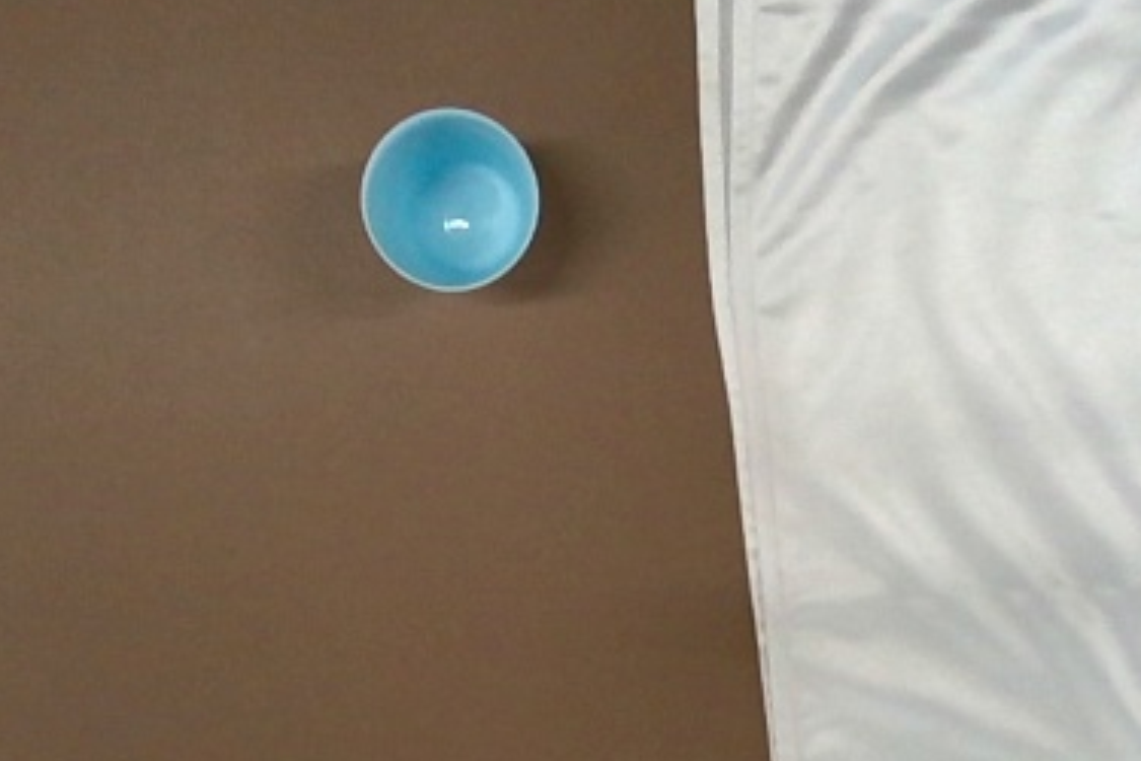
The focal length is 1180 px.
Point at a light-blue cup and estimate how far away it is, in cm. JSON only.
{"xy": [448, 184], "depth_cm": 58.0}
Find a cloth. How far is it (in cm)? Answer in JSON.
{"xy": [1124, 193], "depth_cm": 58.4}
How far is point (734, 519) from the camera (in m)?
0.62
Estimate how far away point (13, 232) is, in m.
0.59
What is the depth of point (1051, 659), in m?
0.63
